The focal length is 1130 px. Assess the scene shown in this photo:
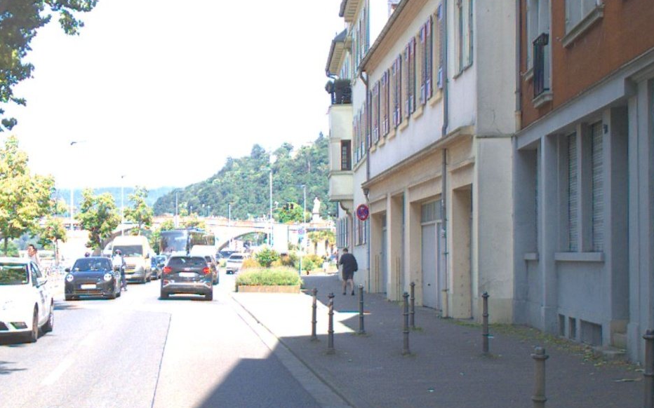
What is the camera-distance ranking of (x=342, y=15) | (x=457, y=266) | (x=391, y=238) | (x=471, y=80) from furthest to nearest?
(x=342, y=15), (x=391, y=238), (x=457, y=266), (x=471, y=80)

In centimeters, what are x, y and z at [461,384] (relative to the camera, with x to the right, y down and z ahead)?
(147, 191, 1268)

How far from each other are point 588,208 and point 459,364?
4.61 m

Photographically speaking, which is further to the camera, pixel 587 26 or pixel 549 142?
pixel 549 142

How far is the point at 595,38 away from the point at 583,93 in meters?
0.80

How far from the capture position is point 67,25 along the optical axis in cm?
2601

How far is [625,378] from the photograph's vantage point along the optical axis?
12746 millimetres

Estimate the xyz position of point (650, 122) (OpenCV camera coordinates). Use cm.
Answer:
(401, -96, 1477)

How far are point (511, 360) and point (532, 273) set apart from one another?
300 inches

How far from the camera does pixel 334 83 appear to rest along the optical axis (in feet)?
171

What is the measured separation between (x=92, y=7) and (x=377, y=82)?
1462 cm

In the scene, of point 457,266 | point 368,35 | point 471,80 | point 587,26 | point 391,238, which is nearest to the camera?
point 587,26

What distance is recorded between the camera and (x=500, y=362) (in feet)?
48.7

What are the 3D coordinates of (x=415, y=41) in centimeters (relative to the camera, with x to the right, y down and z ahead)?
(235, -419, 3130)

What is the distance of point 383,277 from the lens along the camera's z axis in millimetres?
40964

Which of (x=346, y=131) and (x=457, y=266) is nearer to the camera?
(x=457, y=266)

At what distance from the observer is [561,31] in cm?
1950

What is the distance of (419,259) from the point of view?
32.0 m

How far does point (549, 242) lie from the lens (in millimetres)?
19950

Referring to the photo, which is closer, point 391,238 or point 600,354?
point 600,354

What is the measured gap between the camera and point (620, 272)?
53.4 ft

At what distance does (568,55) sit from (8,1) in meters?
13.9

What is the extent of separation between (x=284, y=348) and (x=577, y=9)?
6.94 meters
